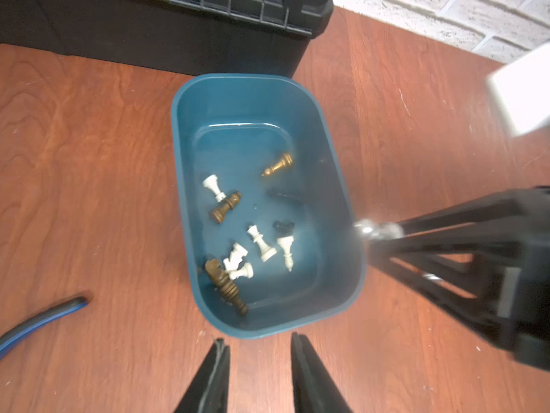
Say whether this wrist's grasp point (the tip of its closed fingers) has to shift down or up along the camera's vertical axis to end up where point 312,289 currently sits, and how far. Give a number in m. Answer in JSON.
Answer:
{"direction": "down", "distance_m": 0.037}

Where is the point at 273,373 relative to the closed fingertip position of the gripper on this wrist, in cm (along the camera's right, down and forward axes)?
(0.2, 10.9, 14.2)

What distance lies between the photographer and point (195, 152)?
275 millimetres

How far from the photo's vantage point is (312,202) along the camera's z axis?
29.3 cm

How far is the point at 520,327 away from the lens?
0.116 metres

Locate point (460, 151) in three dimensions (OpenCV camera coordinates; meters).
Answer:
(0.320, -0.089, 0.419)

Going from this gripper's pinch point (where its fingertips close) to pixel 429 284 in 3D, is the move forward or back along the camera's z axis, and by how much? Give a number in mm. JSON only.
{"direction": "forward", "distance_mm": 54}

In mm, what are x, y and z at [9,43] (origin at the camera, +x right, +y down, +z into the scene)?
(-305, -176, 252)

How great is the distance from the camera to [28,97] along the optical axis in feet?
0.811

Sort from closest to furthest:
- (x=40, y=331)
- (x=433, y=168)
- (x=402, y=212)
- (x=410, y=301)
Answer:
(x=40, y=331) < (x=410, y=301) < (x=402, y=212) < (x=433, y=168)

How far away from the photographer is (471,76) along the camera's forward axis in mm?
505

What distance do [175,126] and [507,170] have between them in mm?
558

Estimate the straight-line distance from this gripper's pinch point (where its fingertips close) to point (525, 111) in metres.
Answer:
0.140

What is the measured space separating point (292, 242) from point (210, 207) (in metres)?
0.103

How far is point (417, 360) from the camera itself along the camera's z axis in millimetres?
284

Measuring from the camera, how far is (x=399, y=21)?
1.678 ft

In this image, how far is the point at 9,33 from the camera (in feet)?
0.789

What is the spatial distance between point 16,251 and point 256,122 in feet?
0.929

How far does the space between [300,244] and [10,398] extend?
287 millimetres

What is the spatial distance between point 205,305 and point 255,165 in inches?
6.69

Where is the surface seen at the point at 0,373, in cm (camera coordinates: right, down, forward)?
(-22.8, 13.0, 17.7)

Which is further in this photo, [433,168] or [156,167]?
[433,168]

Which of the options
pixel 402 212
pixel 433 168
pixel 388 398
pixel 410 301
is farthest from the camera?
pixel 433 168

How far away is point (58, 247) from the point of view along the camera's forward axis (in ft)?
0.701

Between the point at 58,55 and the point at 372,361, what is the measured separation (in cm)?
50.6

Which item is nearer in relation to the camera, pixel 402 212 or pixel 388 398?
pixel 388 398

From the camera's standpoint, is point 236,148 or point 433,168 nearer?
point 236,148
